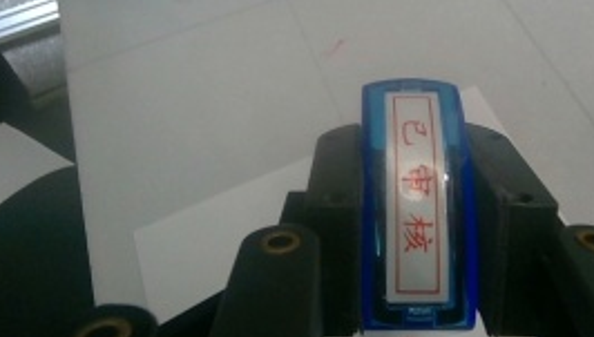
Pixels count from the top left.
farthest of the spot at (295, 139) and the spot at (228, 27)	The spot at (228, 27)
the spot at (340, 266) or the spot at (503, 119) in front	The spot at (340, 266)
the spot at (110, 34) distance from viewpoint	24.1cm
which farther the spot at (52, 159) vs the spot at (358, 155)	The spot at (52, 159)
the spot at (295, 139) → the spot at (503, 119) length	8.4cm
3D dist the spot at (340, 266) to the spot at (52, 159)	24.1cm
